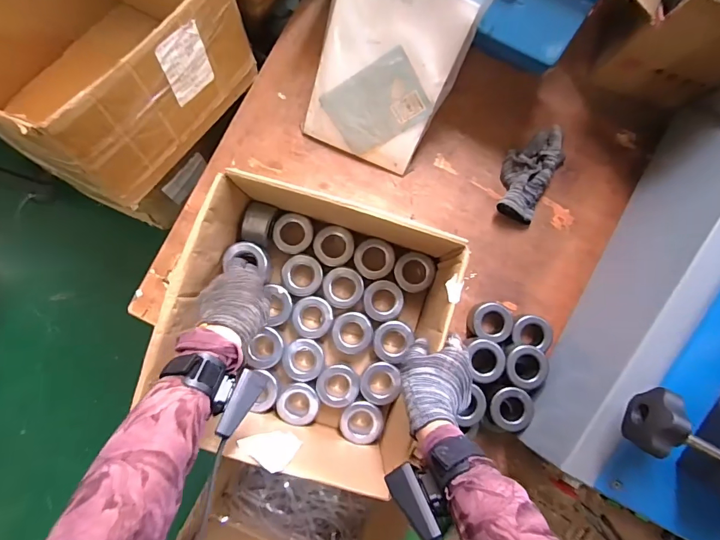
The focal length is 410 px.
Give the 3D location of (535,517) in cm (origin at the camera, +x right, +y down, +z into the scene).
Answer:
(13.5, 19.0, 31.2)

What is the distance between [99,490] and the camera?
29.8cm

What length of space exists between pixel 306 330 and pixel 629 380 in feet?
1.334

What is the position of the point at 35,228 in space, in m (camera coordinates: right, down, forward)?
(-1.102, -0.140, 1.381)

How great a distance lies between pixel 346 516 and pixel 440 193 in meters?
0.669

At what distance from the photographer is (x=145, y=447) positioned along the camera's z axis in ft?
1.079

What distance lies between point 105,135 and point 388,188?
0.392 meters

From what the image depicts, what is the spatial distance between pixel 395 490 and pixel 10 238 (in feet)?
5.274

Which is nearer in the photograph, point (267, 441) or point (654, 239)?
point (267, 441)

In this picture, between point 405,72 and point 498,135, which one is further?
point 498,135

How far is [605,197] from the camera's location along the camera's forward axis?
66.0 centimetres

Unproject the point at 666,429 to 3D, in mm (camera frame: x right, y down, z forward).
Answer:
(282, 147, 375)

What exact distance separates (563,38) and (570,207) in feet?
0.870

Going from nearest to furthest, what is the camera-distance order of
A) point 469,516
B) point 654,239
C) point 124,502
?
point 124,502, point 469,516, point 654,239

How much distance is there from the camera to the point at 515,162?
63.6cm

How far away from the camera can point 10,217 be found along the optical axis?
1349mm

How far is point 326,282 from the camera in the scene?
1.970 feet

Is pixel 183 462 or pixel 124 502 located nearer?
pixel 124 502

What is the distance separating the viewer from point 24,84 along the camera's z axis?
65.2 cm

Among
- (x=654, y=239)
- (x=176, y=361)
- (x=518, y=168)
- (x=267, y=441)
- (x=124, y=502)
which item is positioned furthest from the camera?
(x=518, y=168)

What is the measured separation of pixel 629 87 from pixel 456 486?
62.9 cm

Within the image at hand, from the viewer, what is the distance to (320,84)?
1.950 feet

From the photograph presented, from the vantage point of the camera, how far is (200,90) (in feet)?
1.884
